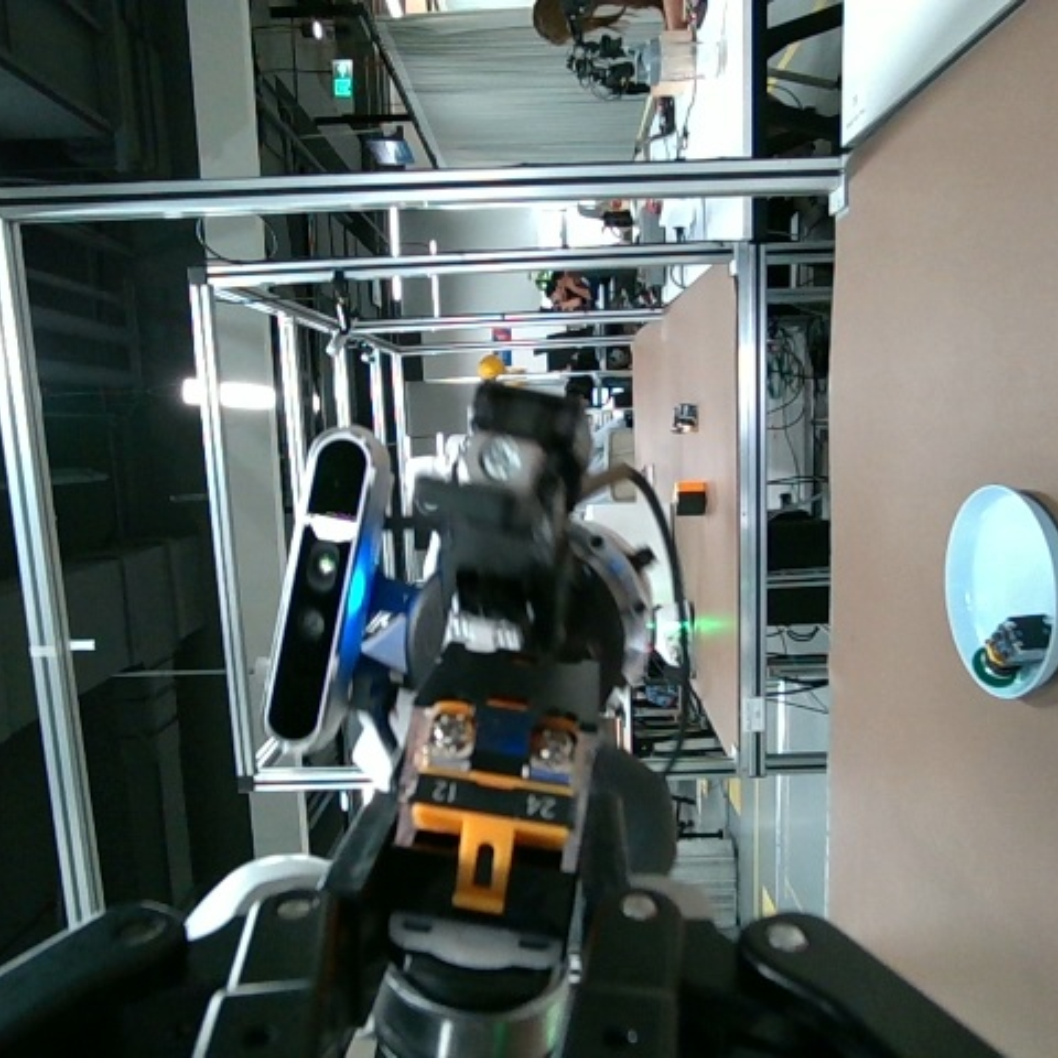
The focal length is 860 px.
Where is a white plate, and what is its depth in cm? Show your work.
Location: (1010, 560)
Edge pixels: (1010, 490), (1010, 697)
Size in the image = 697 - 490 = 207 px
Actual size ~ 17.9 cm
Depth = focal length * actual size / size in the image = 860 * 17.9 / 207 = 74.4 cm
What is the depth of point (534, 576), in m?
0.23
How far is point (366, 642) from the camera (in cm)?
30.8
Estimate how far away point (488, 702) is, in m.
0.16
